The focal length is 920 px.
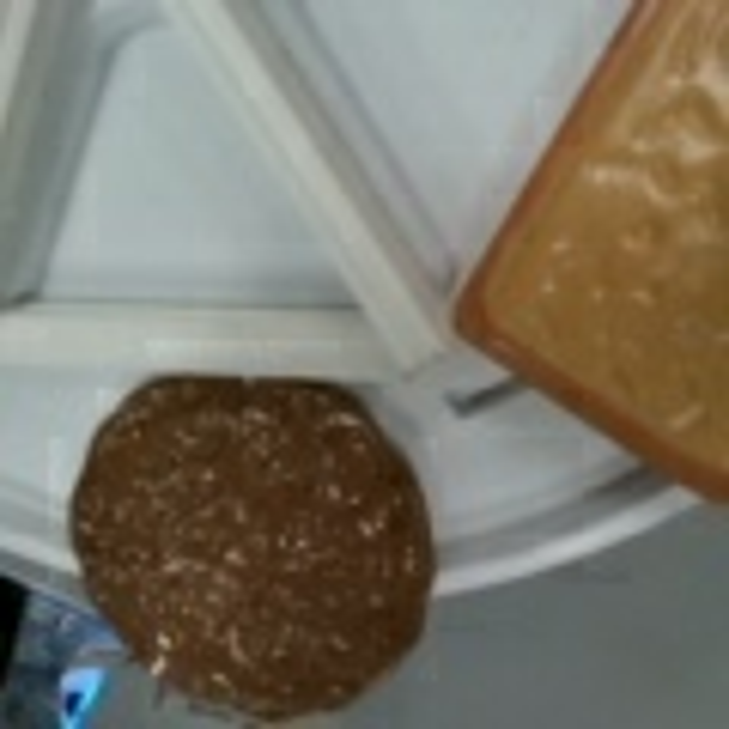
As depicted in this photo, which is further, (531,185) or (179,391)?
(179,391)

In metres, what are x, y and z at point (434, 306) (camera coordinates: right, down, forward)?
(0.006, -0.013, 0.141)

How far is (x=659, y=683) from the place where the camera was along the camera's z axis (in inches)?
10.97

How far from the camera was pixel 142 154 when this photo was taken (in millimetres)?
157

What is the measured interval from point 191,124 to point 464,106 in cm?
4.5

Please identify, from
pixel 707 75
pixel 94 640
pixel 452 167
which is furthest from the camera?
pixel 94 640

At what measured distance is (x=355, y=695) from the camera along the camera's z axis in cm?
17.8

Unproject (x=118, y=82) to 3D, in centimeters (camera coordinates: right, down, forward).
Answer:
(-4.5, -5.1, 15.2)

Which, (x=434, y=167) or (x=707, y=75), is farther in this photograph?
(x=434, y=167)

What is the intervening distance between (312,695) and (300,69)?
0.115 m

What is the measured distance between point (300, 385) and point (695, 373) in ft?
0.224

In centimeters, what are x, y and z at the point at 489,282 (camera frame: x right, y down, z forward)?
(1.4, -1.7, 13.9)

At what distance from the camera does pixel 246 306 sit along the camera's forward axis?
0.538 feet

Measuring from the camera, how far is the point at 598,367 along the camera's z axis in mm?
137

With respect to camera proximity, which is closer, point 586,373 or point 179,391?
point 586,373

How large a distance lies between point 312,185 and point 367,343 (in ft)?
0.104

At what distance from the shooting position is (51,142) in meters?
0.154

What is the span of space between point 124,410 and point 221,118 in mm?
58

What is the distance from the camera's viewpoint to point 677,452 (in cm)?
13.7

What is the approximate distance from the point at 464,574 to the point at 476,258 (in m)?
0.059

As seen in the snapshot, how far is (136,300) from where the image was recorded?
17.0cm

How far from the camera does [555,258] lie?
134mm

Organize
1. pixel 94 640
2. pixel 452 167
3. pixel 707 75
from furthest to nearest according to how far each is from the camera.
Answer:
pixel 94 640, pixel 452 167, pixel 707 75
